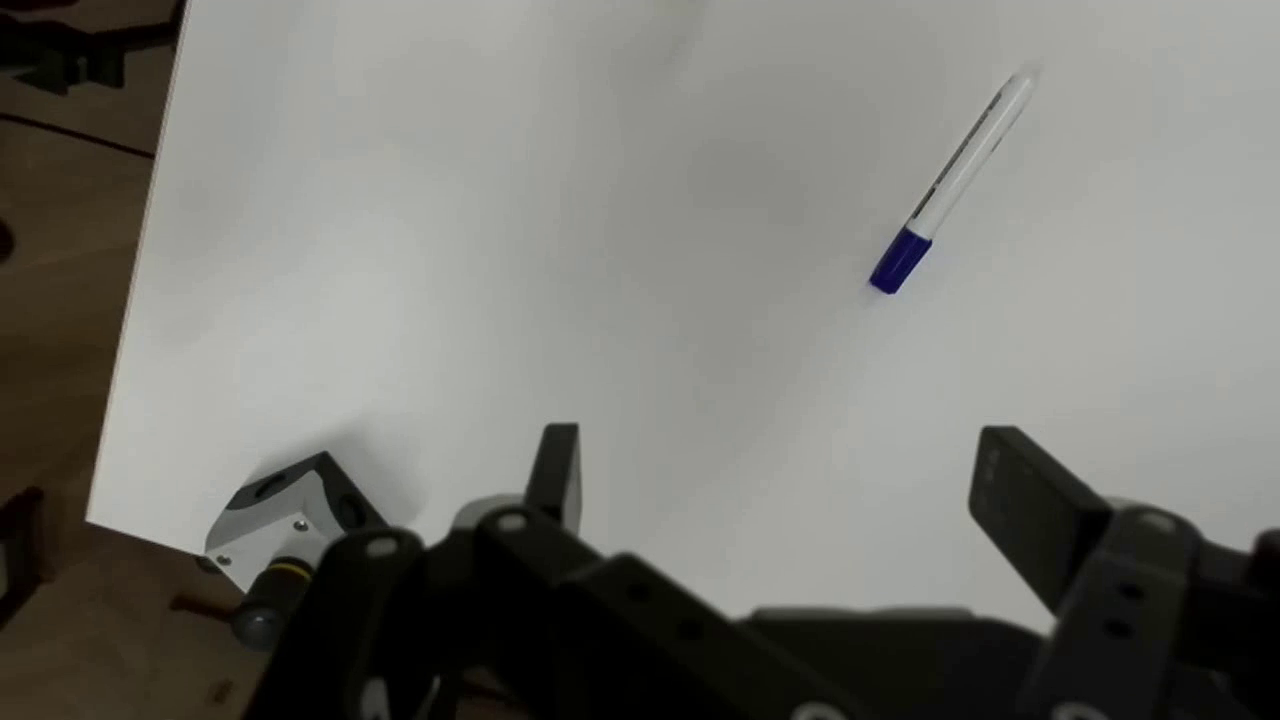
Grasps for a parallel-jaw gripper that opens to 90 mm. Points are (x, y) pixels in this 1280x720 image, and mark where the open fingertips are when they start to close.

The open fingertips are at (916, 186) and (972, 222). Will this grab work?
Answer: No

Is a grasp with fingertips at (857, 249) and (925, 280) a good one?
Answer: Yes

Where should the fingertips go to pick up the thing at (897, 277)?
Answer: [[871, 241], [925, 277]]

